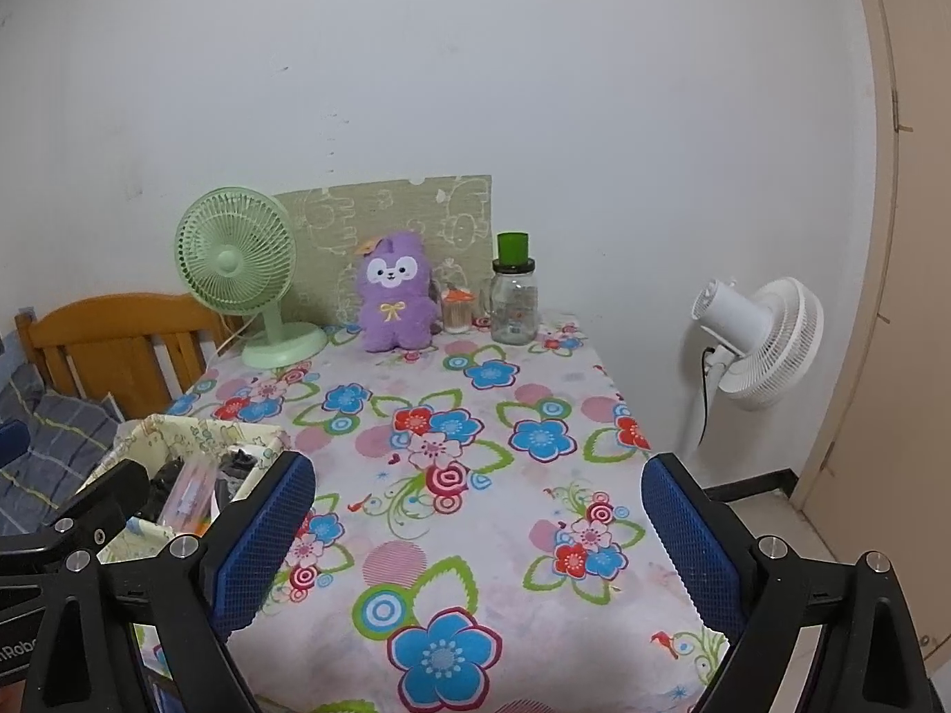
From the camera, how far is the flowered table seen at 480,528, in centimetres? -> 37.4 centimetres
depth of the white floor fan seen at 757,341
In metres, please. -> 0.698 metres
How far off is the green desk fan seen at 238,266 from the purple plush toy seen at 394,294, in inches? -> 10.6 inches
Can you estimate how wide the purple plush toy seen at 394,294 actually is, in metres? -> 0.126 metres
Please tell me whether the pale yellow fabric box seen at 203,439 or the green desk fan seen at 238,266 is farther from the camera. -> the green desk fan
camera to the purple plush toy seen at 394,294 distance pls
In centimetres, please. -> 71.9 centimetres
